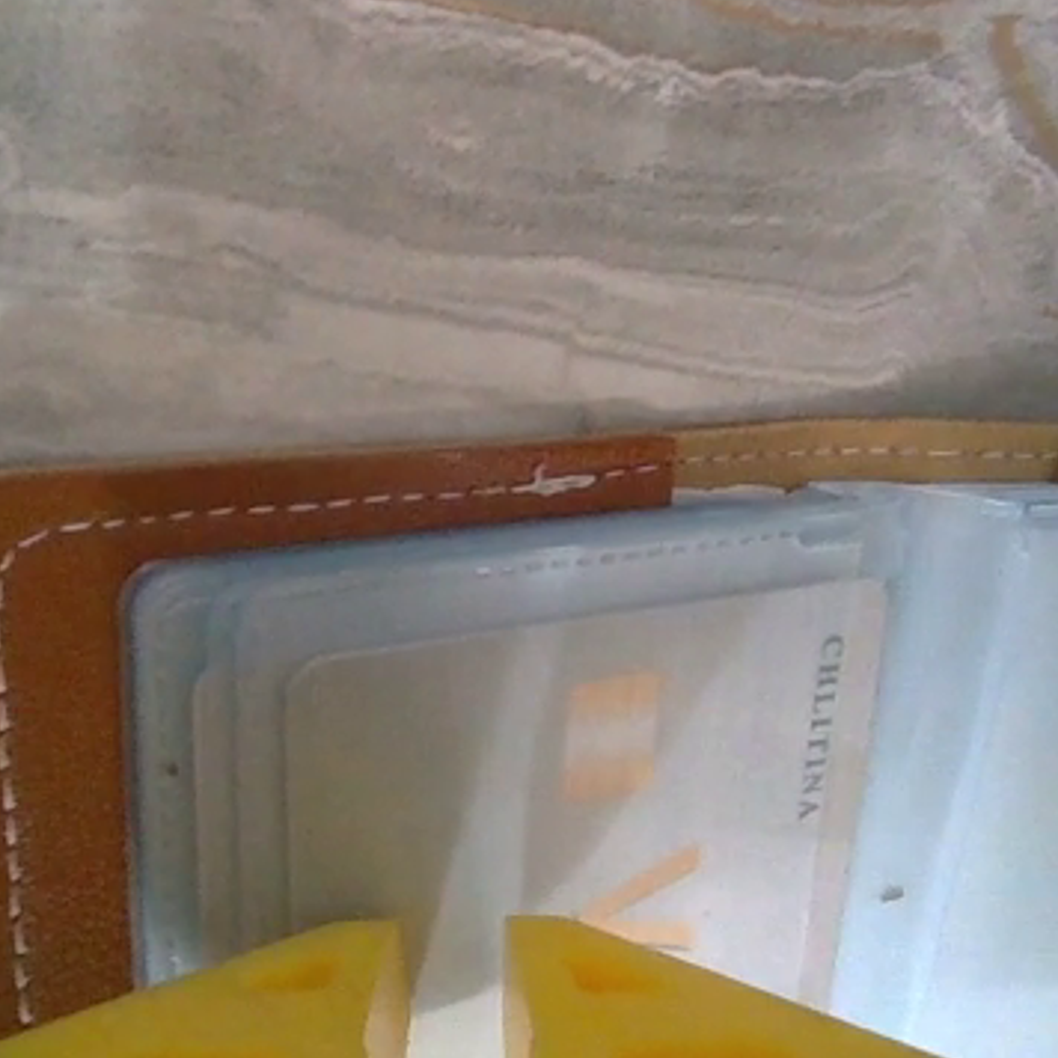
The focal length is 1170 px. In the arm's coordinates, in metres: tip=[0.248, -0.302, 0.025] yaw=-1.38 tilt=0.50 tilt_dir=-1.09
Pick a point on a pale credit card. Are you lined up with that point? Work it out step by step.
Pale credit card: at (554, 777)
Spot straight below the gripper: (435, 967)
Gap right in the image ≈ 0.010 m
Gap up in the image ≈ 0.015 m
Image right, in the arm's axes = (cos(yaw), sin(yaw)) = (cos(-1.38), sin(-1.38)) = (0.190, -0.982)
Image up, in the arm's axes = (-sin(yaw), cos(yaw)) = (0.982, 0.190)
Move = gap right × image right + gap up × image up = 0.010 × (0.190, -0.982) + 0.015 × (0.982, 0.190) = (0.017, -0.007) m
New position = tip + move = (0.248, -0.302) + (0.017, -0.007) = (0.265, -0.309) m
Distance to move = √(0.017² + (-0.007)²) = 0.018 m
Lined up (within 0.02 m)? 0.018 < 0.02, so yes
